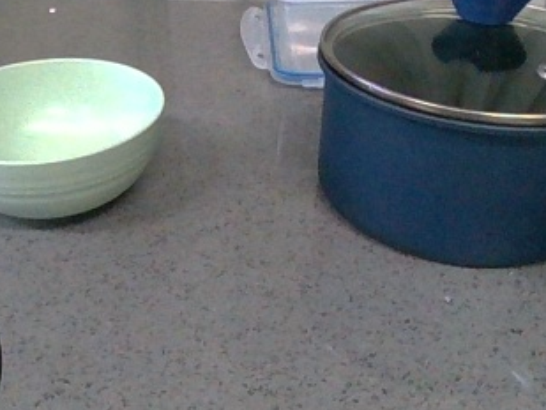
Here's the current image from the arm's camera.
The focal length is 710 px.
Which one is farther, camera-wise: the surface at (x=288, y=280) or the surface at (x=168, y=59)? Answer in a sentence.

Comparing how far the surface at (x=288, y=280) and the surface at (x=168, y=59) are from the camera, the farther is the surface at (x=168, y=59).

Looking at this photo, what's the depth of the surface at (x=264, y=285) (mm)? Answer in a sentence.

Seen from the camera, the surface at (x=264, y=285) lies at a depth of 349 mm.

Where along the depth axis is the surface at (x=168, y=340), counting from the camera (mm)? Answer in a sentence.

The depth of the surface at (x=168, y=340) is 313 mm.

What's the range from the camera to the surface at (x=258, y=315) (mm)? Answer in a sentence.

From the lens, the surface at (x=258, y=315) is about 330 mm away.

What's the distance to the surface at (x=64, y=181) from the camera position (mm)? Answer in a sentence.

The camera's distance to the surface at (x=64, y=181) comes out to 344 mm.

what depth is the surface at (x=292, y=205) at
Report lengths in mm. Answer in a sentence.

The camera's distance to the surface at (x=292, y=205) comes out to 410 mm.

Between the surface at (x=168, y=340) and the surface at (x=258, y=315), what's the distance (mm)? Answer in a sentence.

The actual distance between the surface at (x=168, y=340) and the surface at (x=258, y=315) is close to 44 mm.

